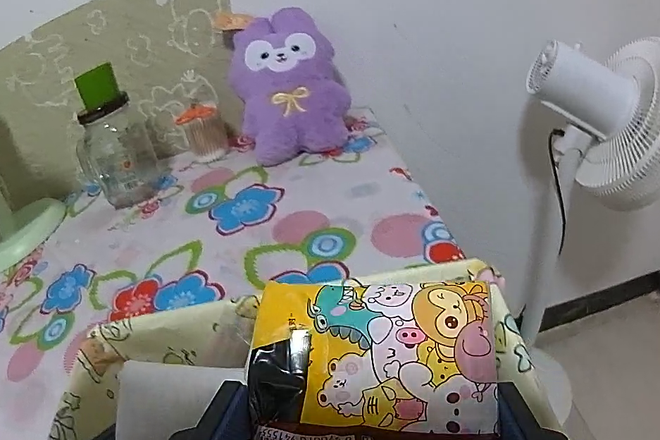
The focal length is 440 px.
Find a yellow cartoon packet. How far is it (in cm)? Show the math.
Pixel: (377, 373)
Edge pixels: (248, 373), (496, 370)
Size in the image = √((496 − 248)² + (373 − 370)²) = 248 px
Physical size ≈ 6.8 cm
Depth = focal length × physical size ÷ size in the image = 440 × 6.8 ÷ 248 = 12.1 cm
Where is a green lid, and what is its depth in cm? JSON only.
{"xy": [96, 87], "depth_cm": 40.4}
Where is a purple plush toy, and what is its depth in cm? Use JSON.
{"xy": [287, 87], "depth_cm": 47.2}
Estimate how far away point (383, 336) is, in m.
0.115
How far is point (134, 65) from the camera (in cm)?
50.6
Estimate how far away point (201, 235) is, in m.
0.414
